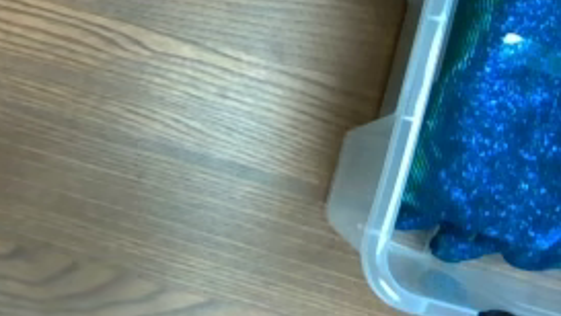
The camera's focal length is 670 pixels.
Need depth of the surface at (492, 269) from the camera. Answer in centimeters. Digits only. Answer: 47.3
does the surface at (527, 243) exceed 61 centimetres in distance from the camera Answer: no
Identify the one closer to the camera: the surface at (543, 198) or the surface at (116, 255). Answer: surface at (543, 198)
What's the distance to the surface at (128, 249) from the camera position? Answer in centimeters. Digits only. Answer: 44.3
Of the two, the surface at (543, 115) and the surface at (177, 60), which one is farther back? Answer: surface at (177, 60)
